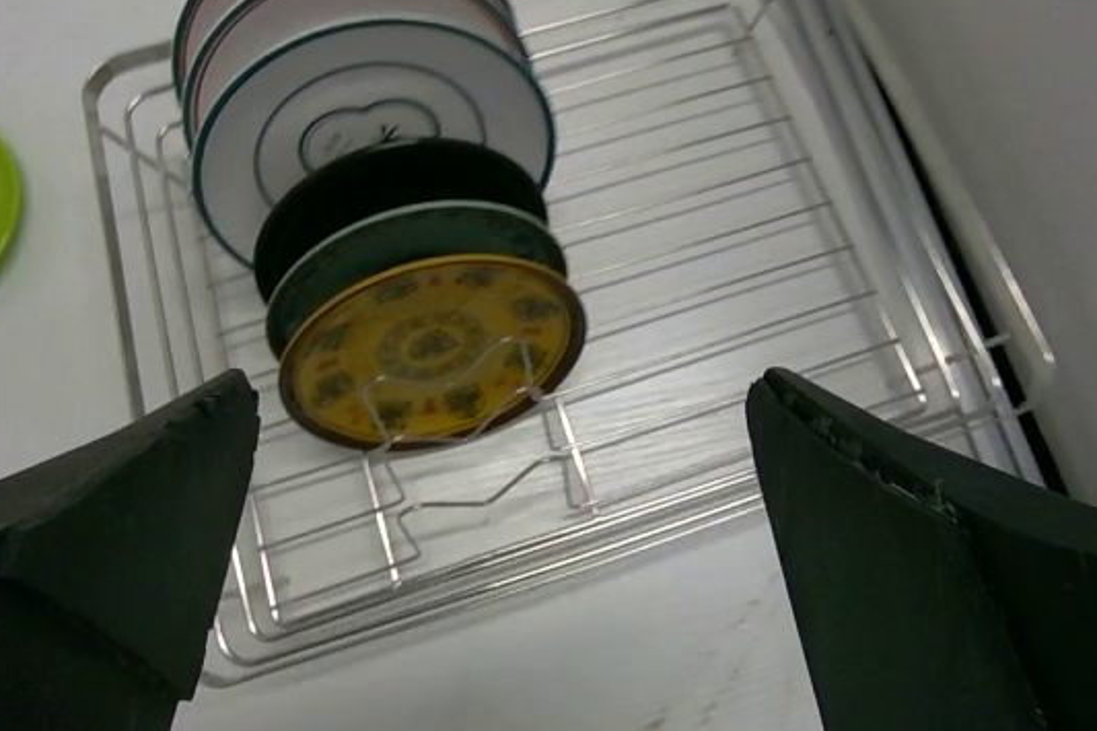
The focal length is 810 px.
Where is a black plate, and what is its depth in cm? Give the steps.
Location: (369, 182)
Edges: (257, 241), (518, 167)
Apparent size = sqrt((518 - 257)^2 + (241 - 167)^2) = 271 px
Actual size ≈ 12.6 cm
Distance from the camera = focal length * actual size / apparent size = 810 * 12.6 / 271 = 37.7 cm
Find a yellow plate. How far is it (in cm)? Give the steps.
Location: (455, 334)
Edges: (280, 392), (582, 311)
Apparent size = sqrt((582 - 280)^2 + (392 - 311)^2) = 313 px
Actual size ≈ 14.6 cm
Distance from the camera = focal length * actual size / apparent size = 810 * 14.6 / 313 = 37.8 cm
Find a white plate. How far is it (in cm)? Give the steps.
Location: (365, 83)
Edges: (192, 172), (534, 79)
Apparent size = sqrt((534 - 192)^2 + (172 - 79)^2) = 354 px
Actual size ≈ 16.4 cm
Distance from the camera = focal length * actual size / apparent size = 810 * 16.4 / 354 = 37.5 cm
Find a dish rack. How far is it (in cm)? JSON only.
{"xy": [739, 221], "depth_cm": 49.7}
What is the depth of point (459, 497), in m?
0.442
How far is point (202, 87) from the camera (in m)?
0.372
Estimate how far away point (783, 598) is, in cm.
42.6
